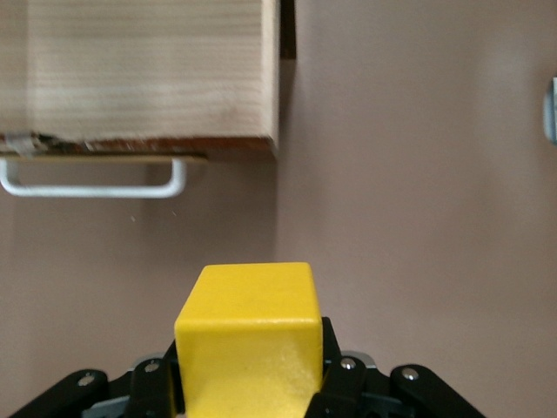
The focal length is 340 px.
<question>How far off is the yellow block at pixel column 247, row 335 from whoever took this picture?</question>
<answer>11.4 cm.</answer>
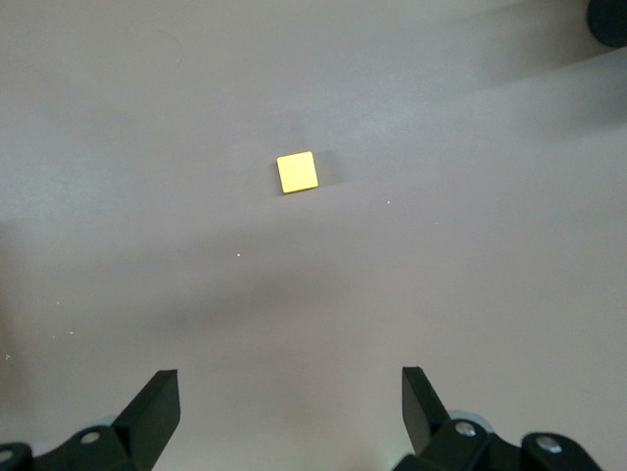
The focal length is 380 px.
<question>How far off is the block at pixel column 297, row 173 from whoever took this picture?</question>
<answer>52.9 cm.</answer>
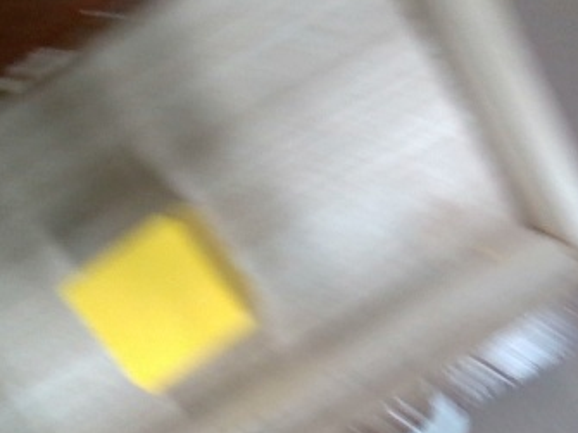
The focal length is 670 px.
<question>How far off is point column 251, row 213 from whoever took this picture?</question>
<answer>28.7 cm.</answer>
